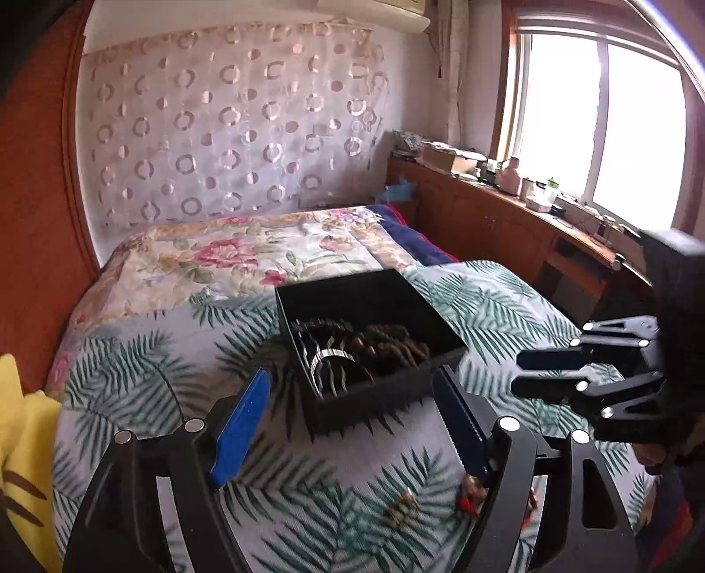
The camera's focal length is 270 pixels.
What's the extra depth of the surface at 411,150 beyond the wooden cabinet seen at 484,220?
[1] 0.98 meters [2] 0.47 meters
2
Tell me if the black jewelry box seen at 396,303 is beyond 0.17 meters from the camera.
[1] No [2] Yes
2
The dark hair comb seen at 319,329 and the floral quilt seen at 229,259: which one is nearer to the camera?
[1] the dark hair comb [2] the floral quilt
1
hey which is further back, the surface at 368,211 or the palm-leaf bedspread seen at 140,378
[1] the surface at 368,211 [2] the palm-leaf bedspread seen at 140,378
1
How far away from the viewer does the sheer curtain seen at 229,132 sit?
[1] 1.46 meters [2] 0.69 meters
1
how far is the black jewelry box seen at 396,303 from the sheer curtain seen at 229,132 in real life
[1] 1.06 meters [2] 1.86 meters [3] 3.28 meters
2
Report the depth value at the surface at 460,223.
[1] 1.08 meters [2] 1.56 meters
2
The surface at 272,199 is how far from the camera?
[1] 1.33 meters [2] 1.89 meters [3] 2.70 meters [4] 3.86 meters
2
